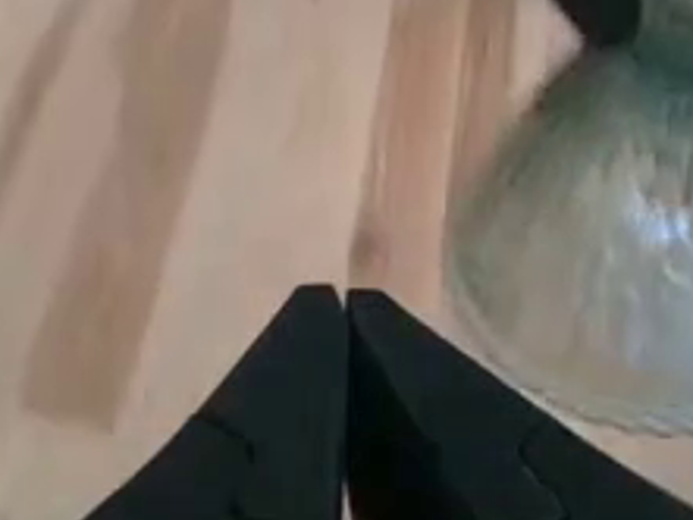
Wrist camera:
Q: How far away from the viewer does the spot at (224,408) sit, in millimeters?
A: About 75 mm.
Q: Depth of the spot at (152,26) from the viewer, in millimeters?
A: About 573 mm.
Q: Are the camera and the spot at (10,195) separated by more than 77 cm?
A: Nope.
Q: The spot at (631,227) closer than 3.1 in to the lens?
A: Nope.
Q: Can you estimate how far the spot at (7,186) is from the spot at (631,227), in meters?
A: About 0.411 m.
